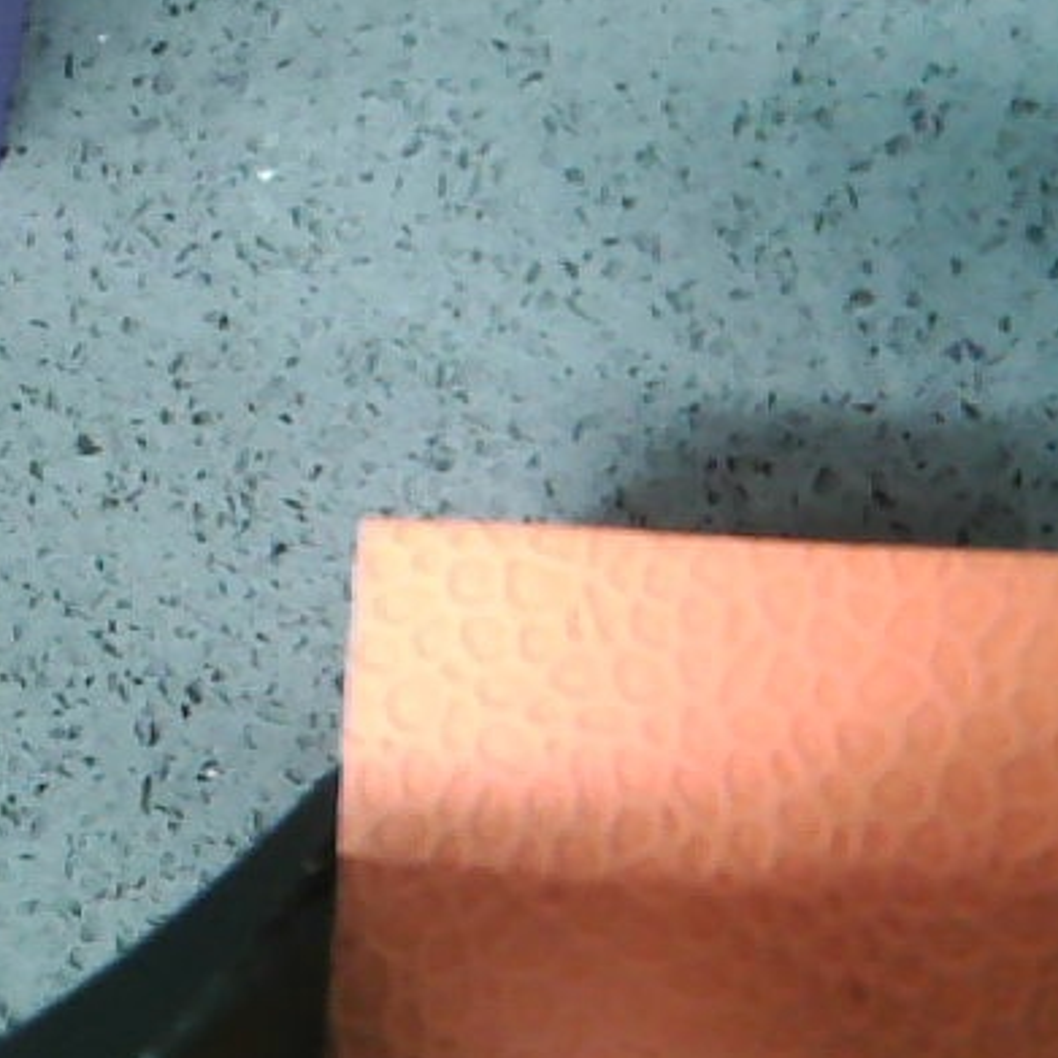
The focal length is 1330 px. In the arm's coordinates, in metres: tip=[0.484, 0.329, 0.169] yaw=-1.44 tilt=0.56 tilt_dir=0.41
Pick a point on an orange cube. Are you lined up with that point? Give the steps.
Orange cube: at (737, 851)
Spot straight below the gripper: (737, 845)
Offset right in the image: about 0.004 m
Offset up in the image: about 0.002 m
Image right, in the arm's axes = (cos(yaw), sin(yaw)) = (cos(-1.44), sin(-1.44)) = (0.130, -0.991)
Image up, in the arm's axes = (-sin(yaw), cos(yaw)) = (0.991, 0.130)
Move = offset right * image right + offset up * image up = 0.004 * (0.130, -0.991) + 0.002 * (0.991, 0.130) = (0.003, -0.004) m
Target = tip + move = (0.484, 0.329) + (0.003, -0.004) = (0.487, 0.325) m
Distance to move = sqrt(0.003^2 + (-0.004)^2) = 0.005 m
Lined up (within 0.02 m)? 0.005 < 0.02, so yes
